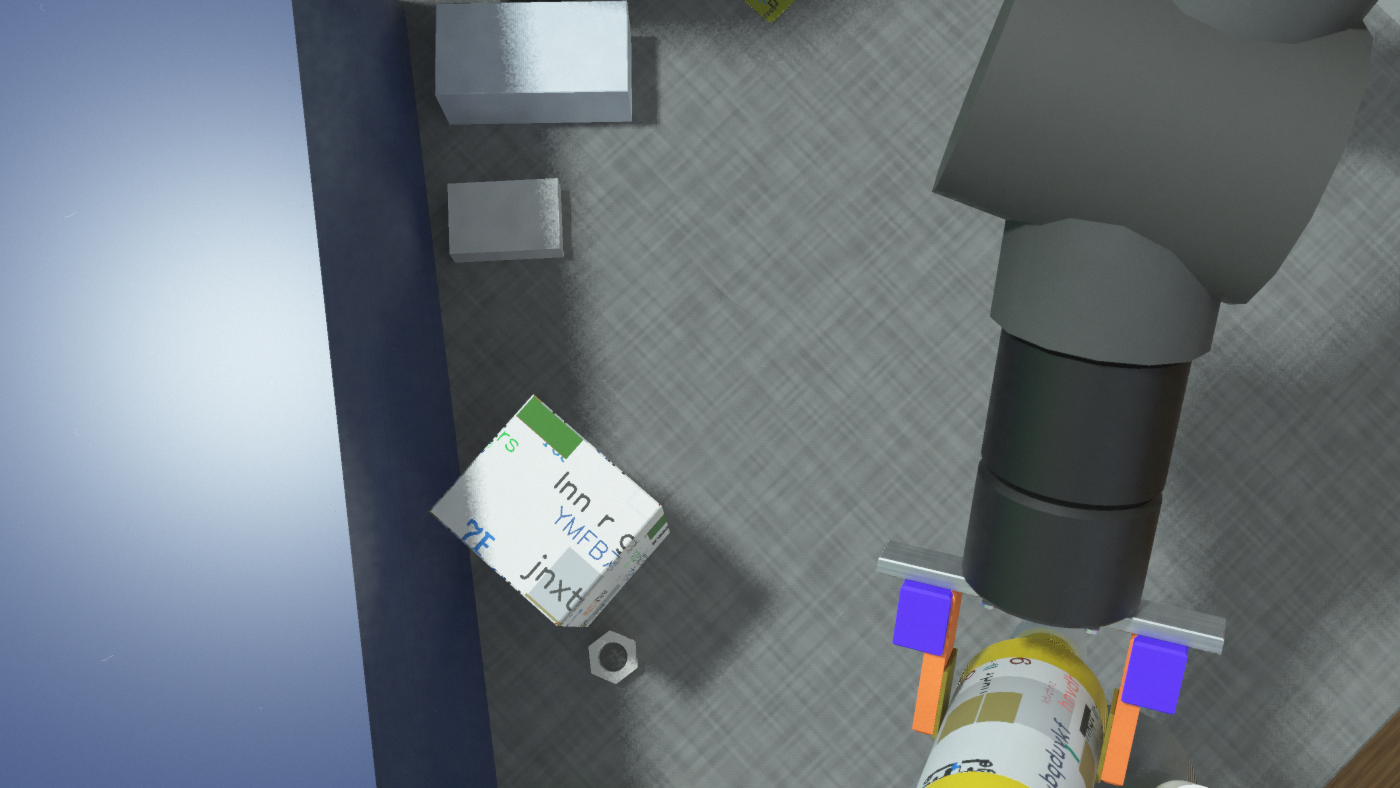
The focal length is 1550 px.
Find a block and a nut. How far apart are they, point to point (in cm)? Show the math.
Block: pixel (533, 62), depth ≈ 87.1 cm
Nut: pixel (597, 664), depth ≈ 86.0 cm
Gap in the image plane ≈ 33.8 cm
Depth gap = 87.1 - 86.0 = 1.1 cm
Distance = √(gap in the image plane² + depth gap²) = √(33.8² + 1.1²) = 33.8 cm
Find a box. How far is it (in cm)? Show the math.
Position in the image: (553, 516)
Opposite edges: (501, 576), (606, 458)
Span in the image = √((606 - 501)² + (576 - 458)²) = 158 px
Actual span ≈ 7.0 cm
Depth = focal length · actual span / span in the image = 1550 · 7.0 / 158 = 68.7 cm
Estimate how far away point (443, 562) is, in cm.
78.4
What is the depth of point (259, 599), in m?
0.571
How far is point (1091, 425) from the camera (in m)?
0.477
